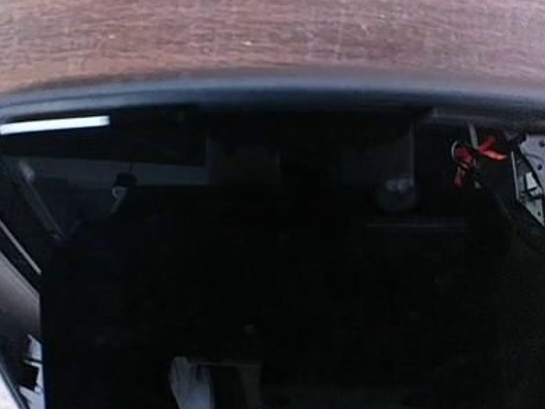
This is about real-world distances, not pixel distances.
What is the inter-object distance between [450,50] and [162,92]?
0.071 meters

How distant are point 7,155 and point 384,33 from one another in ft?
0.318

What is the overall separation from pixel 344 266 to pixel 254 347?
0.024 m

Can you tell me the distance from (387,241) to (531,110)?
5.7cm

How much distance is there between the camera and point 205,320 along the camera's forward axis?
0.293 ft

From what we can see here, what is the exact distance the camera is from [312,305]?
8.9 cm

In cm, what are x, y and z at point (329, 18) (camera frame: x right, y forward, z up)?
(1.3, 10.8, 4.5)

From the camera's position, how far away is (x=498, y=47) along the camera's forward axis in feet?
0.355

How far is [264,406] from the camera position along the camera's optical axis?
0.089 m

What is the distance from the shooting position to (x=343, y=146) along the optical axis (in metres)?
0.098

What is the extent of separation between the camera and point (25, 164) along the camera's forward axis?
0.102m

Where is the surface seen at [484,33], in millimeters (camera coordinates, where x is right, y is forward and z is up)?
(54, 108, 45)

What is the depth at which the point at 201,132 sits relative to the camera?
0.101 m

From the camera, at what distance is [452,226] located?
0.305 feet

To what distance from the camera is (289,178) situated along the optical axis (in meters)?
0.097

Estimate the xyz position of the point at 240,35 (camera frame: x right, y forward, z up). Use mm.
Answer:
(-8, 108, 40)

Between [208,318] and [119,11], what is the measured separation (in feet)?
0.254
